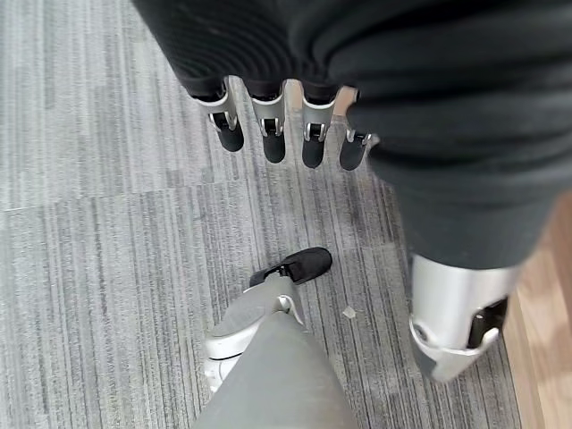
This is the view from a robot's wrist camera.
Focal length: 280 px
As for point (235, 257) and point (264, 13), the farther away is point (235, 257).
The scene depth at point (46, 294) is 58 centimeters.
In this image, the depth of point (522, 236) is roughly 6 centimeters.
Looking through the camera, point (322, 50) is about 6 centimeters away.
The z-distance from the camera to point (142, 29) is 65 centimeters.
The direct distance between point (142, 29) and point (311, 34) works out to 81 centimeters.
The camera is separated from point (311, 34) by 6 centimeters.
Taking depth into account, point (322, 50) and point (46, 294) are 75 centimeters apart.
